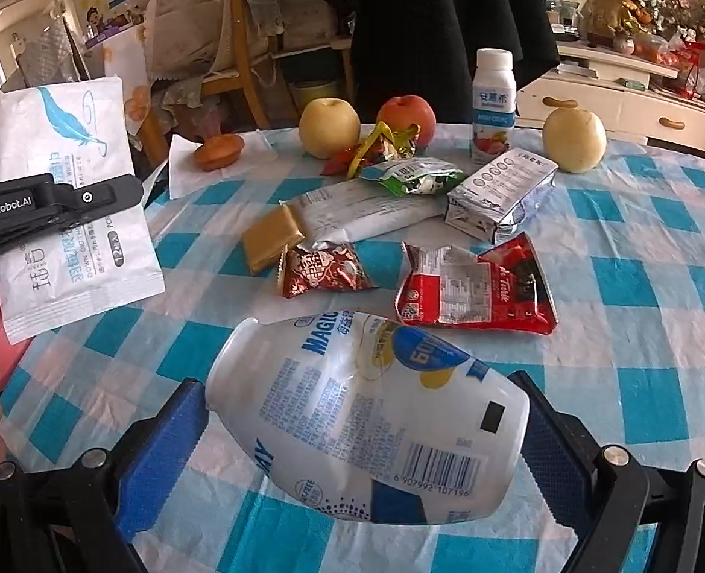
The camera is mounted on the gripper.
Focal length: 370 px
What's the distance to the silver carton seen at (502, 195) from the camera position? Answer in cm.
~29.6 centimetres
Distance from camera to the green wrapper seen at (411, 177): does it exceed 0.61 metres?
no
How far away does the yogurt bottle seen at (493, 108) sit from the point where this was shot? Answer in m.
~0.340 metres
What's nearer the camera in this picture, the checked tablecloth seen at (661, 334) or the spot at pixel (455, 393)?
the spot at pixel (455, 393)
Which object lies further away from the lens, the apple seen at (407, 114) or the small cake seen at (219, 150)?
the small cake
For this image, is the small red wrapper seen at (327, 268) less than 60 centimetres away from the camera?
yes
